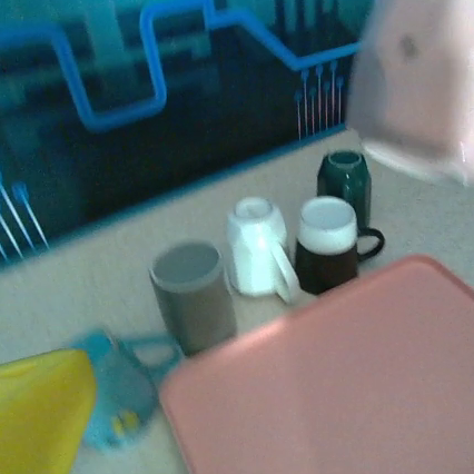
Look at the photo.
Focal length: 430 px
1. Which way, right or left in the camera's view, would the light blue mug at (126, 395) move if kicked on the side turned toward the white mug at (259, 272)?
Left
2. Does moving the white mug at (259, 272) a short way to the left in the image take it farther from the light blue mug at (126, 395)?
No
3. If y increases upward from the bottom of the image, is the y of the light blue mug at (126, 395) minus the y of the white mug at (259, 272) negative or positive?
Negative
